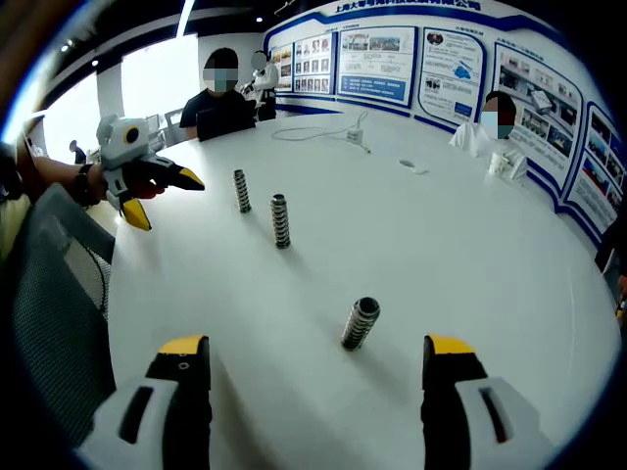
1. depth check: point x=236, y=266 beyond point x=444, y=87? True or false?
false
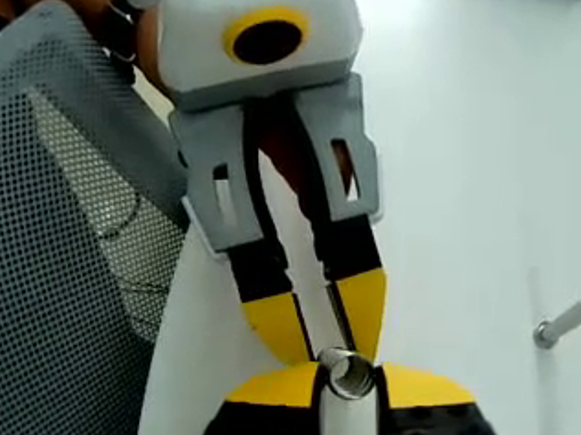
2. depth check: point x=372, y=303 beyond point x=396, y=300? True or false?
false
